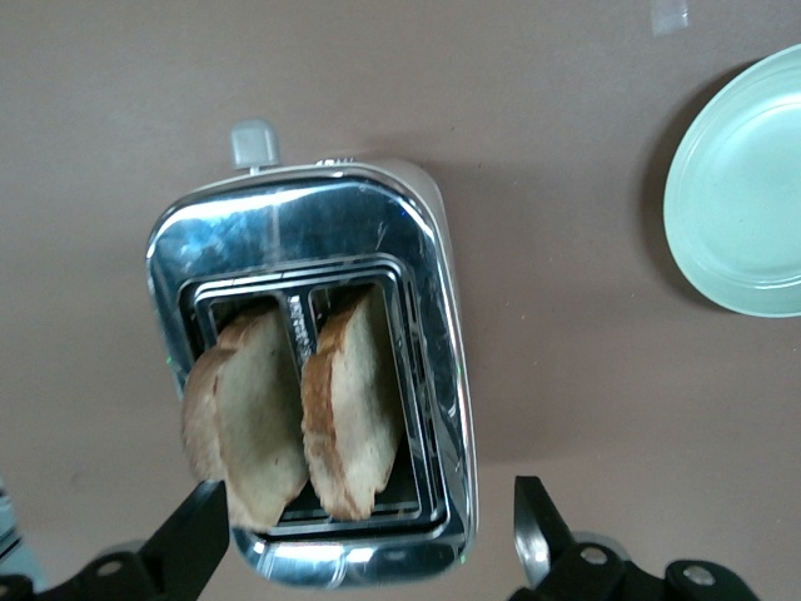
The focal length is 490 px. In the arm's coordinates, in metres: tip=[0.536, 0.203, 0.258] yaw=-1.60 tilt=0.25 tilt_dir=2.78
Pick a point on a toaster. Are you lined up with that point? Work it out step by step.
Toaster: pixel (432, 314)
Where the gripper would land: (397, 373)
Error right in the image ≈ 0.018 m
Error up in the image ≈ 0.033 m
Image right, in the arm's axes = (cos(yaw), sin(yaw)) = (cos(-1.60), sin(-1.60)) = (-0.029, -1.000)
Image up, in the arm's axes = (-sin(yaw), cos(yaw)) = (1.000, -0.029)
Move = error right · image right + error up · image up = 0.018 · (-0.029, -1.000) + 0.033 · (1.000, -0.029) = (0.032, -0.019) m
Goal = tip + move = (0.536, 0.203) + (0.032, -0.019) = (0.568, 0.184) m
Length of the move = √(0.032² + (-0.019)²) = 0.037 m
Lined up (within 0.02 m)? 0.037 ≥ 0.02, so no
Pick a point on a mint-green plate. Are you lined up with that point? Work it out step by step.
Mint-green plate: pixel (739, 188)
Where the gripper would land: (397, 373)
Error right in the image ≈ 0.250 m
Error up in the image ≈ 0.075 m
Image right, in the arm's axes = (cos(yaw), sin(yaw)) = (cos(-1.60), sin(-1.60)) = (-0.029, -1.000)
Image up, in the arm's axes = (-sin(yaw), cos(yaw)) = (1.000, -0.029)
Move = error right · image right + error up · image up = 0.250 · (-0.029, -1.000) + 0.075 · (1.000, -0.029) = (0.068, -0.252) m
Goal = tip + move = (0.536, 0.203) + (0.068, -0.252) = (0.604, -0.049) m
Length of the move = √(0.068² + (-0.252)²) = 0.261 m
Lined up (within 0.02 m)? 0.261 ≥ 0.02, so no
